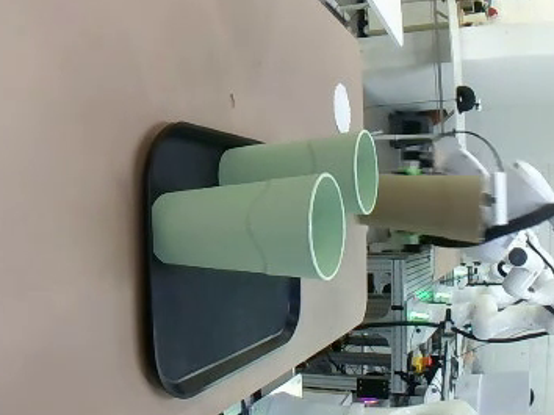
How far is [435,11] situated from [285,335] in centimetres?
305.7

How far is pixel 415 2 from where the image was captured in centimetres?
336.2

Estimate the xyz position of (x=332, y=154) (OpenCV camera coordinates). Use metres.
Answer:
(0.054, -0.052, 0.549)

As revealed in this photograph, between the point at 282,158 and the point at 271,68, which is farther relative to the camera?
the point at 271,68

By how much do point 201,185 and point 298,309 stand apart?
0.31m

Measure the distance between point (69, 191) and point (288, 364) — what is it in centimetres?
51.2

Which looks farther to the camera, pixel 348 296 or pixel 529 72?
pixel 529 72

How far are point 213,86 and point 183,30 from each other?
79 millimetres

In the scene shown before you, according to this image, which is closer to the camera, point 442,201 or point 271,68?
point 442,201

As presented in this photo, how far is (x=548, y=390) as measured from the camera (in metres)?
3.26

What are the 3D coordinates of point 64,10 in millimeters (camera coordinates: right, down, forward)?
(-159, -149, 390)

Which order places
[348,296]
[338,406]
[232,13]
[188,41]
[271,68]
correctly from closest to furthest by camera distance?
[188,41]
[232,13]
[271,68]
[338,406]
[348,296]

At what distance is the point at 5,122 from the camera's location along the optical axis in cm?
34.6

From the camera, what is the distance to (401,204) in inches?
26.66

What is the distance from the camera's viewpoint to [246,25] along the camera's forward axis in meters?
0.68

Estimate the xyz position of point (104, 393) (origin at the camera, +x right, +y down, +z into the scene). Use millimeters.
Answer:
(-144, 152, 437)

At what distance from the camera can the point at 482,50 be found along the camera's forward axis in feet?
10.75

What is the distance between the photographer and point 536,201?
0.82 m

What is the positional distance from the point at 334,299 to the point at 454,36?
255.2cm

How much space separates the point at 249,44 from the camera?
0.69 m

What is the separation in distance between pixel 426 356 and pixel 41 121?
2.08 m

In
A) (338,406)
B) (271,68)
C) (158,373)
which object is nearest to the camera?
(158,373)

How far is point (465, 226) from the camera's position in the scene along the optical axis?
643 millimetres
